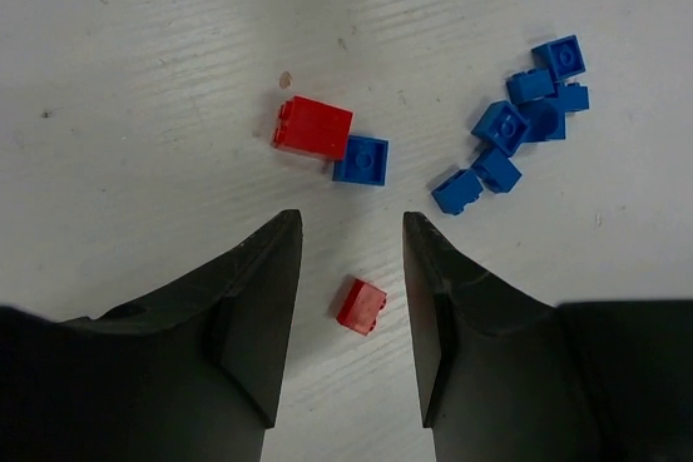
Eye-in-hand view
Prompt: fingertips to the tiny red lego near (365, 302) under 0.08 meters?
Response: Yes

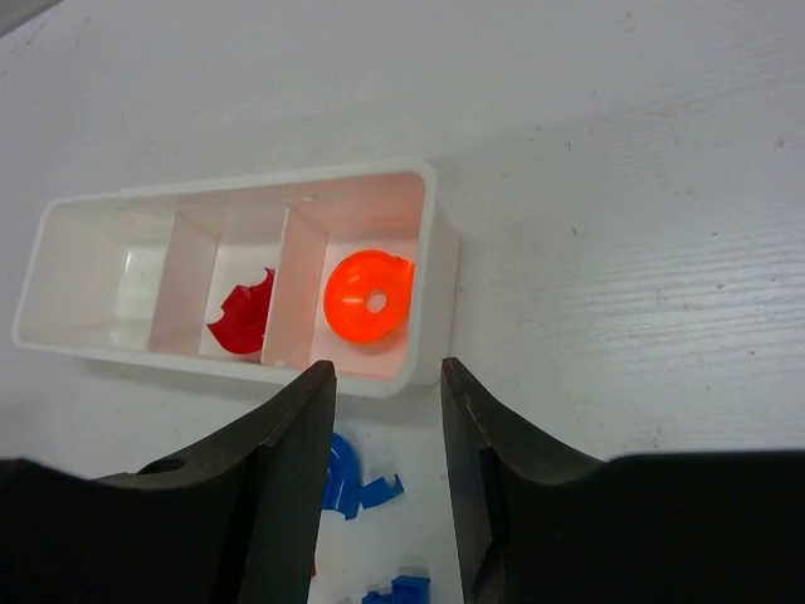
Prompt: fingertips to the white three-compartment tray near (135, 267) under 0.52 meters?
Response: Yes

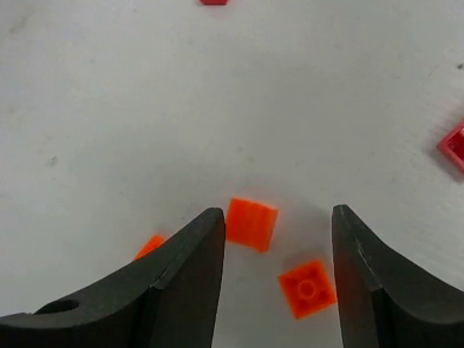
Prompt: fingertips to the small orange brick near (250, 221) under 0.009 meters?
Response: No

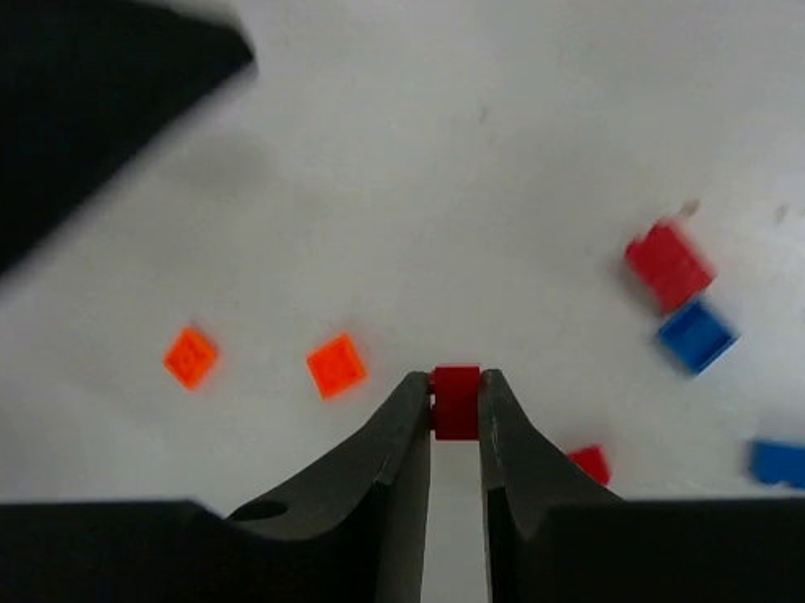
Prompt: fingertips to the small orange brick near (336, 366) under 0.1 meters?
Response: Yes

